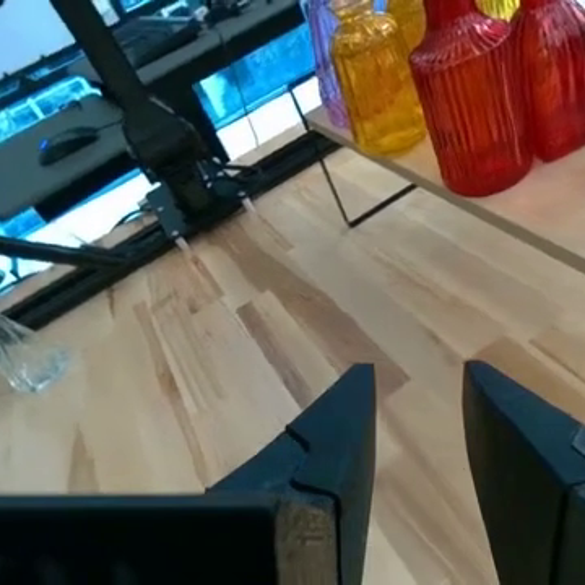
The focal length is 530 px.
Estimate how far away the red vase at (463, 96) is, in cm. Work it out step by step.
Real size ≈ 5.6 cm
Edge pixels: (422, 105), (519, 84)
Size in pixels = sqrt((519 - 422)^2 + (105 - 84)^2) = 99 px
Distance from the camera = focal length * real size / size in pixels = 530 * 5.6 / 99 = 30.0 cm
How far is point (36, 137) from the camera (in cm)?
129.2
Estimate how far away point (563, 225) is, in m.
0.290
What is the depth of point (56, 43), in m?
2.966
